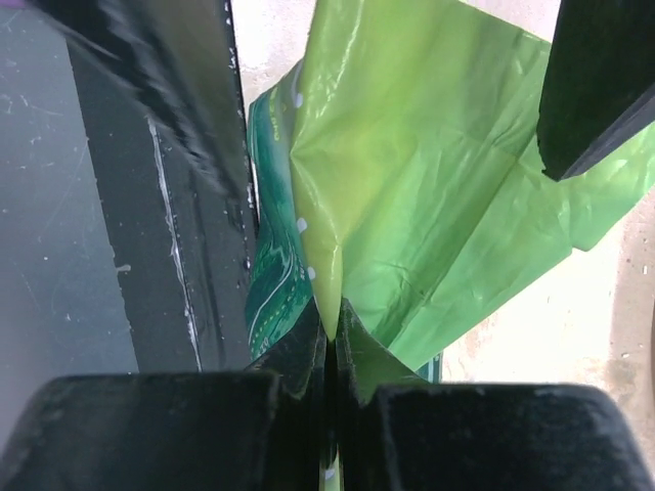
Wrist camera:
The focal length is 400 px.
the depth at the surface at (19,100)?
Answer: 272 millimetres
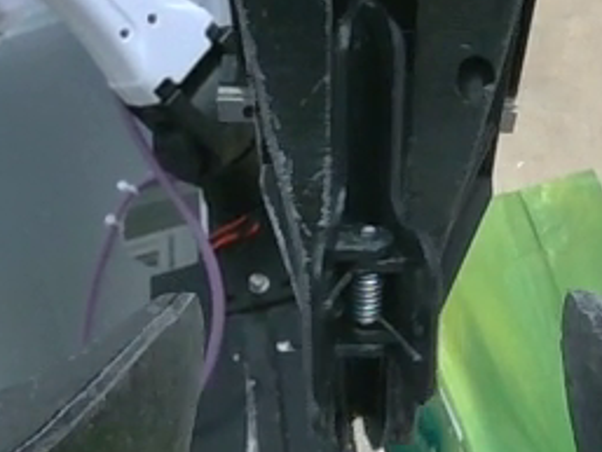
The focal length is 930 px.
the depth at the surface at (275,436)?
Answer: 573 millimetres
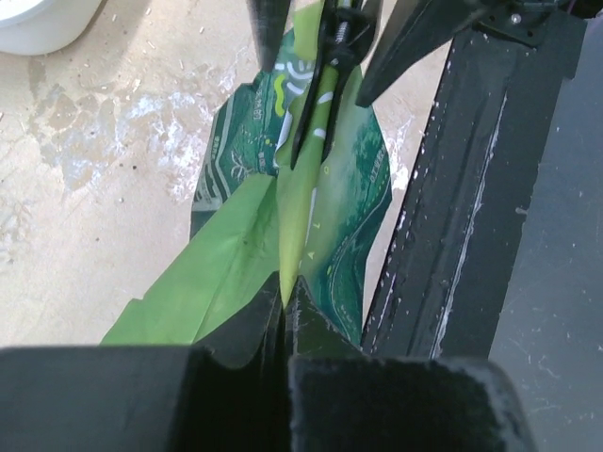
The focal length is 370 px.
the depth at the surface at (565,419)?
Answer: 316 millimetres
